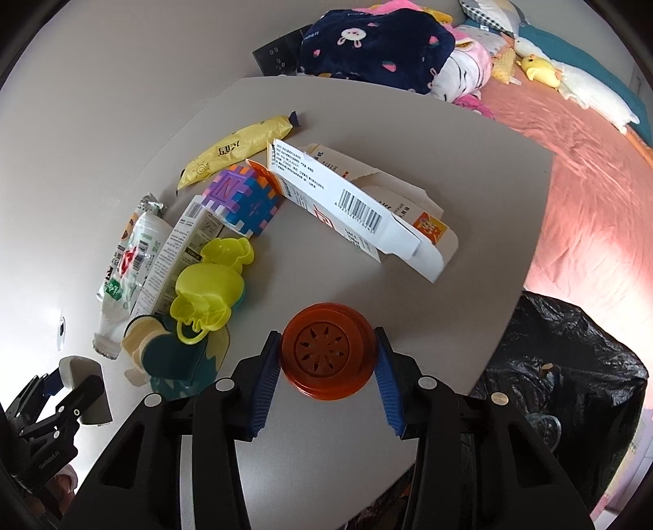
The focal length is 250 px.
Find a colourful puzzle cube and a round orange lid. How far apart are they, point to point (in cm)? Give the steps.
Colourful puzzle cube: pixel (245, 200), depth: about 15.5 cm
Round orange lid: pixel (329, 355), depth: about 9.7 cm
Gap in the image plane: about 9.8 cm
Depth gap = 15.5 - 9.7 = 5.8 cm
Distance = sqrt(gap in the image plane^2 + depth gap^2) = sqrt(9.8^2 + 5.8^2) = 11.4 cm
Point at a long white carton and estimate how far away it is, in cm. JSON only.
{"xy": [351, 204], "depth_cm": 11.8}
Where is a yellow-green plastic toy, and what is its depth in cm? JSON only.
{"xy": [208, 290], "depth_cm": 14.1}
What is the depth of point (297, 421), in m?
0.13
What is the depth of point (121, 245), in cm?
20.0
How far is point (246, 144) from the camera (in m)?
0.21
